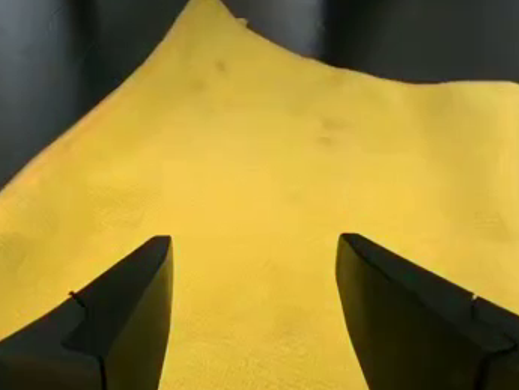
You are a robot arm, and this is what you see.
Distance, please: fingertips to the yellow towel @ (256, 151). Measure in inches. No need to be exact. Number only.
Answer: 5
